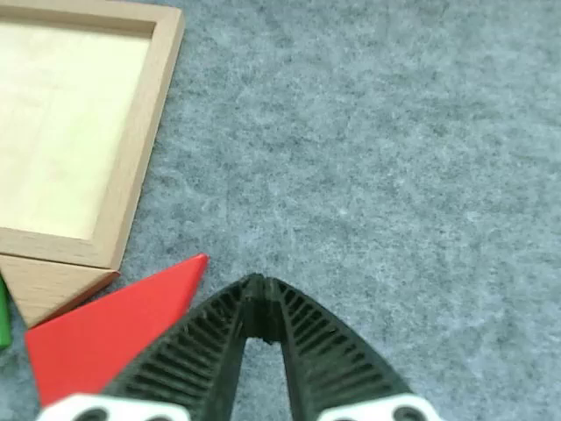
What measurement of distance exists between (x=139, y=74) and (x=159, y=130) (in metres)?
0.024

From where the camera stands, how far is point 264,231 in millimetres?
154

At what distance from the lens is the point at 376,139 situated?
16.5 centimetres

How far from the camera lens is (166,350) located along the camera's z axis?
9.0 cm

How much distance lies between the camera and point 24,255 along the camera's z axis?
14.7 centimetres

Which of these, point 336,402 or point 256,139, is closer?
point 336,402

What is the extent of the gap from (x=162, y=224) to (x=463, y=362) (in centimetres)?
12.2

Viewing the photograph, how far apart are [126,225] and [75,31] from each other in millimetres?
97

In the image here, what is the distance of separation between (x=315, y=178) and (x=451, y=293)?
67 mm

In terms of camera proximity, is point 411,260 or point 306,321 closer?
point 306,321

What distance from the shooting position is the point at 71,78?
0.561 ft

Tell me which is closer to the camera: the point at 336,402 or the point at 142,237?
the point at 336,402

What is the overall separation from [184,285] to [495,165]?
13.1 centimetres

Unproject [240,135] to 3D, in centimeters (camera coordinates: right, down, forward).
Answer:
(-2.1, -3.2, 16.6)

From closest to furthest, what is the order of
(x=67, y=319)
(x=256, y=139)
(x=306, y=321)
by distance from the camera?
1. (x=306, y=321)
2. (x=67, y=319)
3. (x=256, y=139)

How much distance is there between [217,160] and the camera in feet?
0.534

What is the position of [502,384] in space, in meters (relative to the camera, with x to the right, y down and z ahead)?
(0.073, 0.060, 0.137)

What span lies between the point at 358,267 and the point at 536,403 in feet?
0.247

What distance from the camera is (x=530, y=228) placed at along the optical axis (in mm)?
154

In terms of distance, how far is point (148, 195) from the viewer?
15.9cm

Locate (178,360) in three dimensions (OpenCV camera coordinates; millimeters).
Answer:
(-25, 33, 87)

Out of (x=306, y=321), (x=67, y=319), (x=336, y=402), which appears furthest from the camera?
(x=67, y=319)

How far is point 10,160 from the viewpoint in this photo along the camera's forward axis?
15.8 centimetres
